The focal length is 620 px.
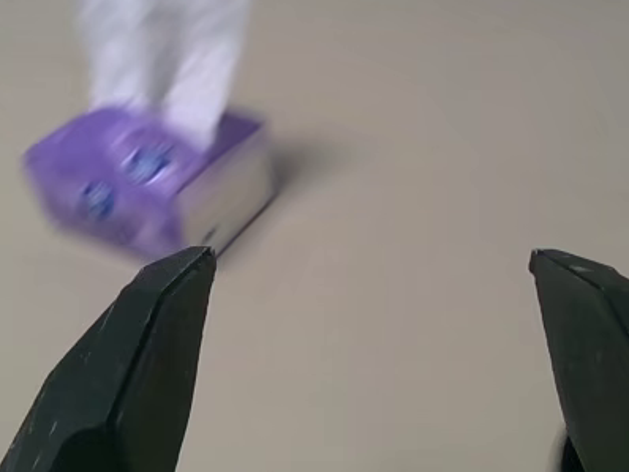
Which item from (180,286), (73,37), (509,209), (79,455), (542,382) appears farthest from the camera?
(73,37)

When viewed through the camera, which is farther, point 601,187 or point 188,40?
point 601,187

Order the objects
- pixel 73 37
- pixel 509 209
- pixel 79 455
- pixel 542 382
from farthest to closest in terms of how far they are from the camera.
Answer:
pixel 73 37, pixel 509 209, pixel 542 382, pixel 79 455

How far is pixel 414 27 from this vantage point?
2.028 feet

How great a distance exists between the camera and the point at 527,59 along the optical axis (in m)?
0.555

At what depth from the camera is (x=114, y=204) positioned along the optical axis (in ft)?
1.188

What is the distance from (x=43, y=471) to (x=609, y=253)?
0.366 m

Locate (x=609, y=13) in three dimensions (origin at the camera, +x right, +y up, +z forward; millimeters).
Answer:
(295, 223, 615)

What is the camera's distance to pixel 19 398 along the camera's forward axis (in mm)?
322

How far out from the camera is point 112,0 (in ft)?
1.143

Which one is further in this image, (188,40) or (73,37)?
(73,37)

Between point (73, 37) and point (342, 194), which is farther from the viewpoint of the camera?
point (73, 37)

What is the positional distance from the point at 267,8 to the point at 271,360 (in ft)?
1.533

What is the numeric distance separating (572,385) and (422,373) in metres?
0.218

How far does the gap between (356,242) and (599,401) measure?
0.978 ft

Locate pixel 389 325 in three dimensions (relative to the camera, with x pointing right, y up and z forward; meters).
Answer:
(0.041, -0.049, 0.343)

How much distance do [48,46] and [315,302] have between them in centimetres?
46.1

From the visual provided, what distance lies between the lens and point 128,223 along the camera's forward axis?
365 mm

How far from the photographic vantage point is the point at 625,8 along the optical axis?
24.51 inches

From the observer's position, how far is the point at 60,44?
0.642 metres

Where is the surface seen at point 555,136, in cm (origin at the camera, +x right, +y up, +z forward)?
(18.0, 7.5, 46.4)

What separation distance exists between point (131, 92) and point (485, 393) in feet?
0.857

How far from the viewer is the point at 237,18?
34.6 cm
